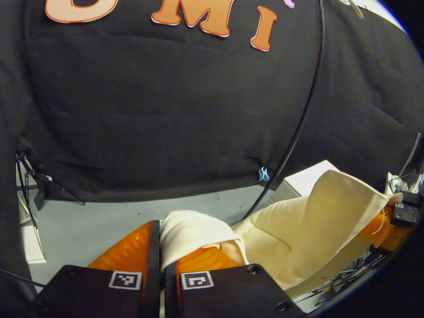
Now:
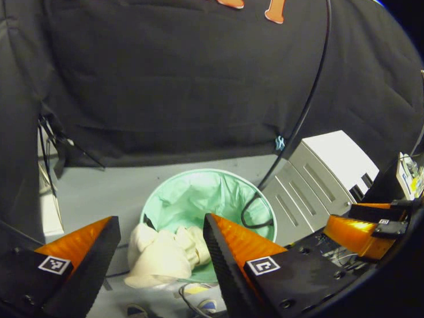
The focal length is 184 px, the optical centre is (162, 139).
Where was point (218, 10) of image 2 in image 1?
[202, 39]
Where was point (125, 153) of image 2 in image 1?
[105, 187]
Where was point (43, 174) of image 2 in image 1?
[23, 206]
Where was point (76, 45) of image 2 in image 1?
[53, 78]
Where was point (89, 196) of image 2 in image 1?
[69, 229]
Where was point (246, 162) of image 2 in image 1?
[228, 194]
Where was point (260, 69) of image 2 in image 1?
[243, 102]
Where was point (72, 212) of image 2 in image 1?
[53, 244]
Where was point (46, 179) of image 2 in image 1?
[26, 211]
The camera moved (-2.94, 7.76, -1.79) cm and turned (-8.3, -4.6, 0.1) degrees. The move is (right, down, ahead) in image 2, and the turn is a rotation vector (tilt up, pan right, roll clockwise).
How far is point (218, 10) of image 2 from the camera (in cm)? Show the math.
Match in image 1: (202, 39)
Lens distortion: too large to triangulate
Depth ≈ 56.4 cm
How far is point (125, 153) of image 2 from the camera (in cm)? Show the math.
Match in image 1: (105, 187)
Lens distortion: too large to triangulate
Depth ≈ 113.3 cm
